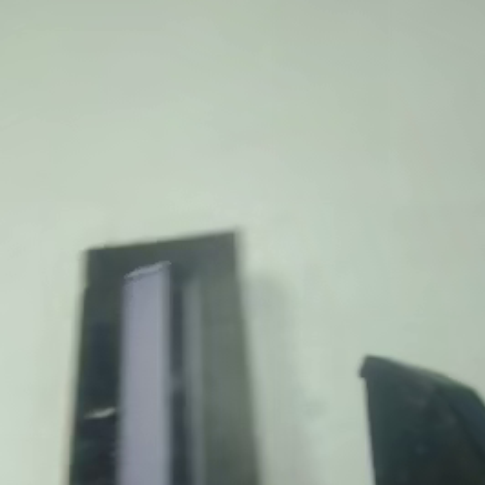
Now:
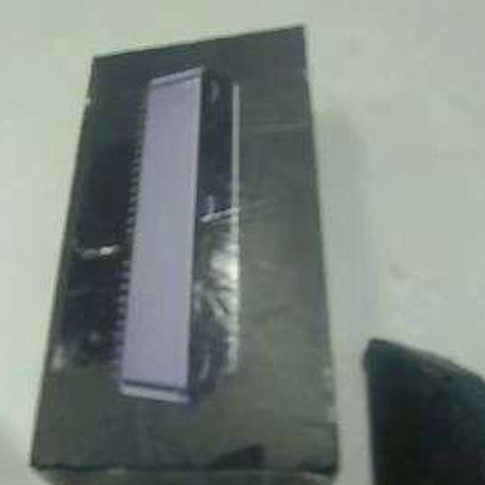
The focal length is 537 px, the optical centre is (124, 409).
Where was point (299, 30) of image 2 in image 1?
[234, 234]
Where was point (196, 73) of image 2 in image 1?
[164, 266]
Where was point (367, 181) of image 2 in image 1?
[292, 337]
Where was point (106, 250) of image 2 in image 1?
[98, 414]
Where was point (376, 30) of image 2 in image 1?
[300, 208]
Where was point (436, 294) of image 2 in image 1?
[341, 430]
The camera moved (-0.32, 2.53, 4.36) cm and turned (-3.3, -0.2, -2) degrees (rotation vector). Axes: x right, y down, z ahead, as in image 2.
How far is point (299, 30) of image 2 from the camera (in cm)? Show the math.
Same point in image 1: (234, 234)
Lens distortion: small
With the camera's turn undone = (234, 234) rotated by (3.3, 0.2, 2) degrees = (245, 203)
Shift in y = 203 - 30 = 173 px
Pixels from centre = 203 - 409 = -206 px
Depth = (focal length · move down - pixels from centre · move ahead) / shift = (537 · 2.53 - (-206) · 4.36) / 173 = (1358.61 - (-898.16)) / 173 = 2256.77 / 173 = 13.0 cm
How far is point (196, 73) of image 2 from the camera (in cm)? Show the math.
Same point in image 1: (164, 266)
Lens distortion: small
With the camera's turn undone = (164, 266) rotated by (3.3, 0.2, 2) degrees = (172, 234)
Shift in y = 234 - 73 = 161 px
Pixels from centre = 234 - 409 = -175 px
Depth = (focal length · move down - pixels from centre · move ahead) / shift = (537 · 2.53 - (-175) · 4.36) / 161 = (1358.61 - (-763)) / 161 = 2121.61 / 161 = 13.2 cm
